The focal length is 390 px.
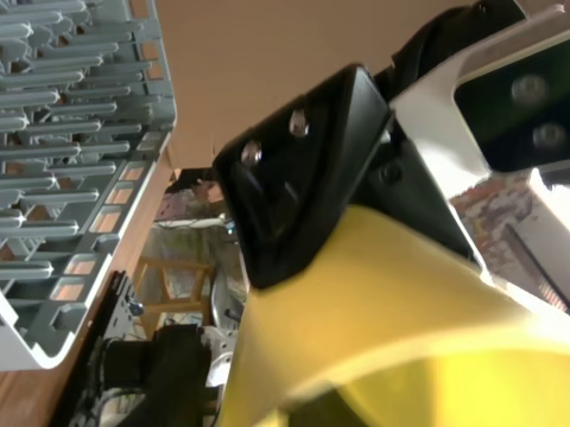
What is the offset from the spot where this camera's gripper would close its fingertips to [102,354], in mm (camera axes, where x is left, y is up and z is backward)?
(233, -154, -396)

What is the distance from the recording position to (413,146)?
5.72 inches

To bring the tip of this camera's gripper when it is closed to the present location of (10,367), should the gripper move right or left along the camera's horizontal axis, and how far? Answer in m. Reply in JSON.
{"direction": "left", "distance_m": 0.194}

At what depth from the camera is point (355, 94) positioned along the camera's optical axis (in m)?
0.11

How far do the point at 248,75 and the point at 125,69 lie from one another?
0.852ft

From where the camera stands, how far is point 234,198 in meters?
0.12

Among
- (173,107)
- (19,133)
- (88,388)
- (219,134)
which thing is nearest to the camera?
(19,133)

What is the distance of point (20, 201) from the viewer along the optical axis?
35.9 centimetres

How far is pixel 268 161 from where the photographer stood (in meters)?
0.13

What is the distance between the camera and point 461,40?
187 millimetres

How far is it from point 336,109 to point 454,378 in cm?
8.4

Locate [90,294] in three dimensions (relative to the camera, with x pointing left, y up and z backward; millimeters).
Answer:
(181, -76, -342)

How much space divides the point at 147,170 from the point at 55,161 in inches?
4.52

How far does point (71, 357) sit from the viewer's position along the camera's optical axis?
459 mm

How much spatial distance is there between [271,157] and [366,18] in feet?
2.08

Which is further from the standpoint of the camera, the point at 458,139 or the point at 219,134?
the point at 219,134

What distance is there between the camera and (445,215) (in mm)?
146

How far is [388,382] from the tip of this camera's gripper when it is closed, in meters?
0.05

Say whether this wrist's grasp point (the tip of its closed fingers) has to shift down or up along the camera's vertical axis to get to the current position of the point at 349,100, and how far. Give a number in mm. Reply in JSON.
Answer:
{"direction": "up", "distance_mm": 66}

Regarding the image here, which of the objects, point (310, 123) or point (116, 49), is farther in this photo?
point (116, 49)

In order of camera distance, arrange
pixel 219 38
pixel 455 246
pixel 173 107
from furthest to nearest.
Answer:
1. pixel 219 38
2. pixel 173 107
3. pixel 455 246

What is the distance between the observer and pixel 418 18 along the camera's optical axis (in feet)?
2.20

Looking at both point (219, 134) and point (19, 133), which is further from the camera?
point (219, 134)

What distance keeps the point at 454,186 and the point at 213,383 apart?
0.39 metres

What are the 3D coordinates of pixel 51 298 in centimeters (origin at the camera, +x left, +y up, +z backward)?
(21.3, -7.8, -33.1)

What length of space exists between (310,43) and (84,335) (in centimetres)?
59.1

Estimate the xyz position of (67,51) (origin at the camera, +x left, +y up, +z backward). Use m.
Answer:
(0.255, 0.190, -0.425)
